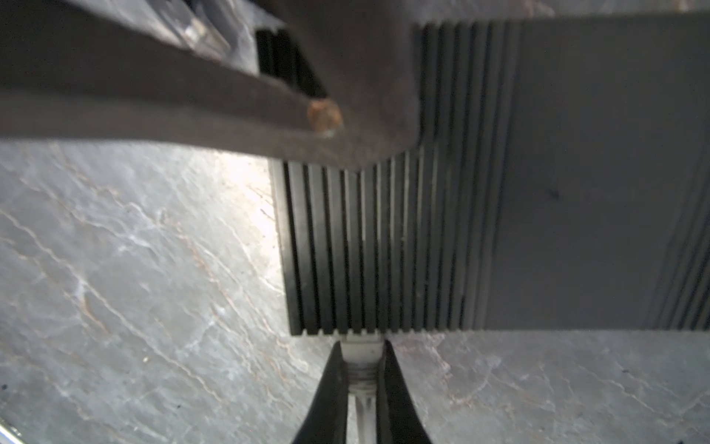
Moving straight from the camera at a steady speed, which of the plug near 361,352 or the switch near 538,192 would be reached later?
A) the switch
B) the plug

B

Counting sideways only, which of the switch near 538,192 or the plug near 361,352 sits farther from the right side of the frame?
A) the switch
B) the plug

B

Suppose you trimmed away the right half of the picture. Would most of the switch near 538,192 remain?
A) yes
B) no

B

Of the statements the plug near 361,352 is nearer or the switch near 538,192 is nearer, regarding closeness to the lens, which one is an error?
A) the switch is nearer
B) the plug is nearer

B

